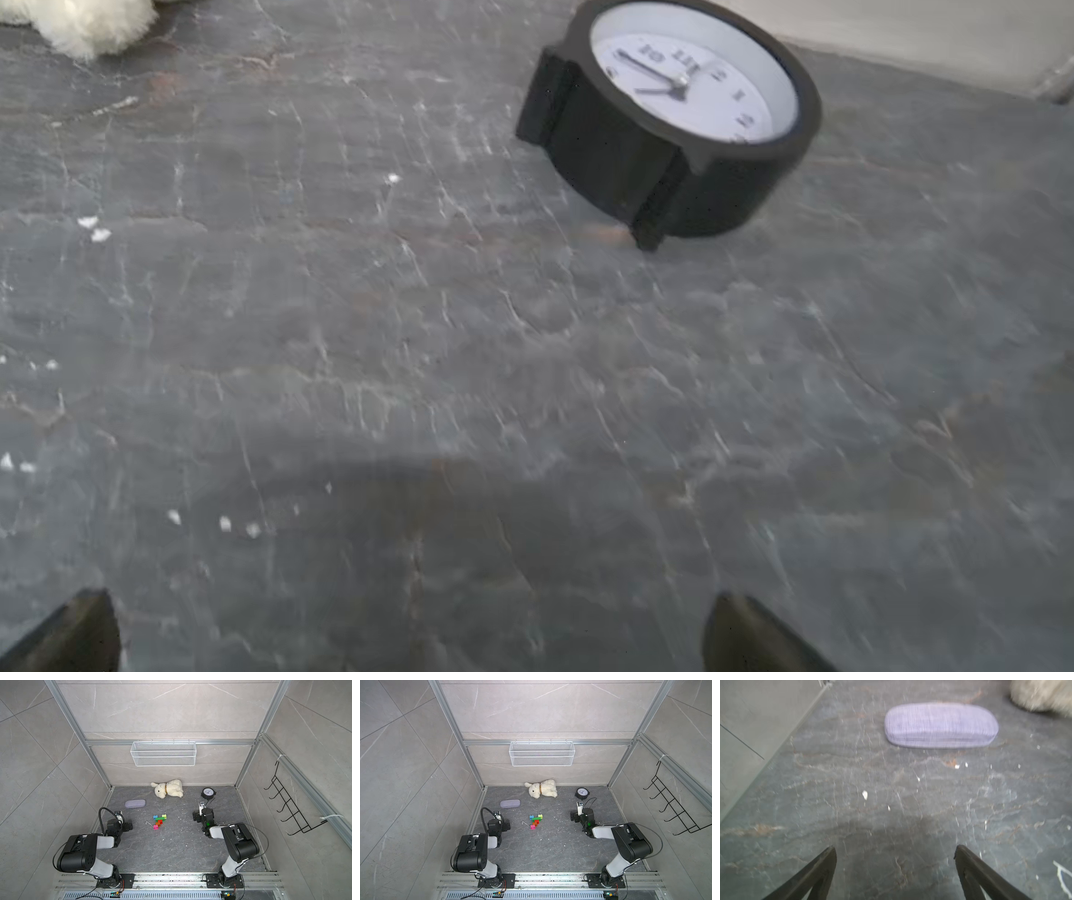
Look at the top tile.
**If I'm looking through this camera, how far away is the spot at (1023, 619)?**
Roughly 22.0 centimeters.

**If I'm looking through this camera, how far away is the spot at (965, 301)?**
Roughly 29.0 centimeters.

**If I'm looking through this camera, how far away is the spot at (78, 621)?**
Roughly 7.8 centimeters.

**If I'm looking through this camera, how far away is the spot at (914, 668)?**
Roughly 20.0 centimeters.

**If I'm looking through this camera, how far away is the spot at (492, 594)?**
Roughly 17.0 centimeters.

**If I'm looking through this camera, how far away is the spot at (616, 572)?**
Roughly 18.4 centimeters.

